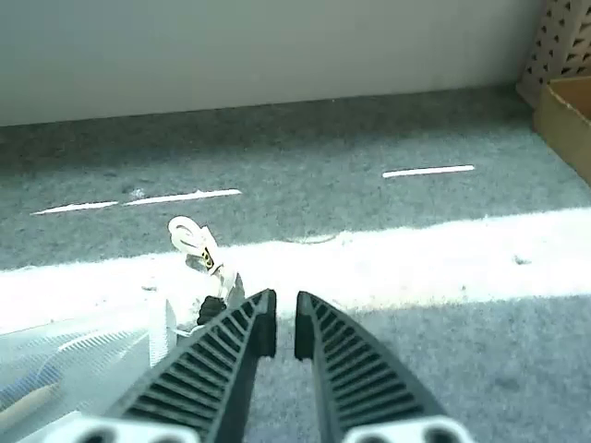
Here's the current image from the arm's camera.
Input: Based on this photo, what's the distance between pixel (305, 407) and pixel (568, 423)?
A) 0.150 m
B) 0.090 m
Output: A
Input: Based on this photo, what's the distance between pixel (298, 423) and pixel (487, 95)?
A) 0.727 m
B) 0.434 m
Output: B
Input: Based on this photo, what's the distance between pixel (461, 140) and pixel (533, 354)?
A) 0.882 m
B) 0.461 m
C) 0.241 m
Output: C
Input: How far does pixel (568, 423) lie from the point of view of this shot?
A) 0.351 m
B) 0.157 m
C) 0.105 m
D) 0.234 m
Output: D
Input: Pixel (533, 354) — depth?
A) 0.503 m
B) 1.821 m
C) 0.265 m
D) 0.957 m
Output: C
Input: Camera-to-pixel (487, 95) range?
A) 0.240 m
B) 0.055 m
C) 0.501 m
D) 0.115 m
Output: C
